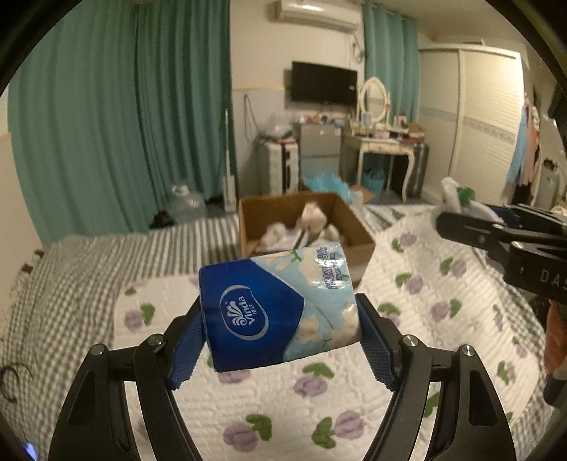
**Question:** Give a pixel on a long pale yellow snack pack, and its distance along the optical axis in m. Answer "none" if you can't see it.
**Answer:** none

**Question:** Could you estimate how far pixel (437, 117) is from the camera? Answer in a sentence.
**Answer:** The z-distance from the camera to pixel (437, 117) is 1.869 m.

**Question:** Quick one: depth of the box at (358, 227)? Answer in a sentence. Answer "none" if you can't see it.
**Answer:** The depth of the box at (358, 227) is 0.401 m.

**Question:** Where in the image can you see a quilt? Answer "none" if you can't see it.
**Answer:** (443, 284)

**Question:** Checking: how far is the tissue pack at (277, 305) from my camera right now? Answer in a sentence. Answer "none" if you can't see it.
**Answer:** The tissue pack at (277, 305) is at a depth of 0.093 m.

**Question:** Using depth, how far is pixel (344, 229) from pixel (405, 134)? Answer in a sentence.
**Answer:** A straight line from pixel (344, 229) to pixel (405, 134) would be 2.204 m long.

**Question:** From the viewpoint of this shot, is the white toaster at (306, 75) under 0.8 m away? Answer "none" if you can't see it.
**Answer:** none

